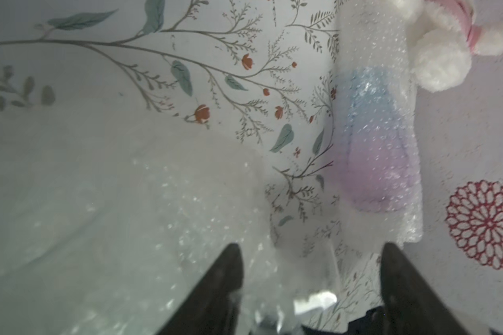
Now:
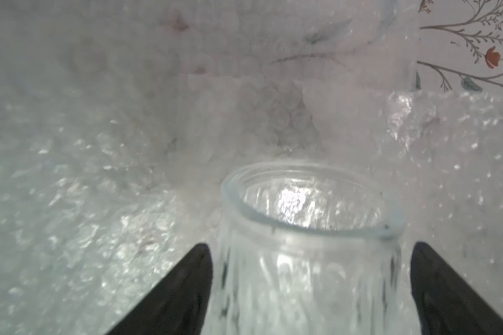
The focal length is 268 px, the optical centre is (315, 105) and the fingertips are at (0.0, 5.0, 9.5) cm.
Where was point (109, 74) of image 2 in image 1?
out of view
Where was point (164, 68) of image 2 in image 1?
out of view
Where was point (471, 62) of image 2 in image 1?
[231, 63]
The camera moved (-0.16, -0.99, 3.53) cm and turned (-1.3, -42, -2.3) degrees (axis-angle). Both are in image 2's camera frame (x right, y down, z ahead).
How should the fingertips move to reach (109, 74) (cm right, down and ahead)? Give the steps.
In image 1: out of view, so can't triangulate
Depth by eye: about 11.5 cm
Right of the camera = (x - centre x) * depth / focal length = (109 - 315) * 11.5 / 268 = -8.8 cm
Down from the camera = (y - centre y) * depth / focal length = (74 - 105) * 11.5 / 268 = -1.3 cm
Offset = (right, down, depth) - fingertips = (-8.8, -1.3, 11.5) - (0.0, 5.0, 9.5) = (-8.8, -6.3, 2.0) cm
If I closed now, would that point be between the fingertips? no
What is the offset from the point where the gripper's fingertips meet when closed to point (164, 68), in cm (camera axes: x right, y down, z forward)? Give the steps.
In image 1: out of view, so can't triangulate
Depth by eye: about 11.9 cm
Right of the camera = (x - centre x) * depth / focal length = (164 - 315) * 11.9 / 268 = -6.7 cm
Down from the camera = (y - centre y) * depth / focal length = (68 - 105) * 11.9 / 268 = -1.6 cm
Offset = (right, down, depth) - fingertips = (-6.7, -1.6, 11.9) - (0.0, 5.0, 9.5) = (-6.7, -6.6, 2.4) cm
If I closed now, would that point be between the fingertips? no
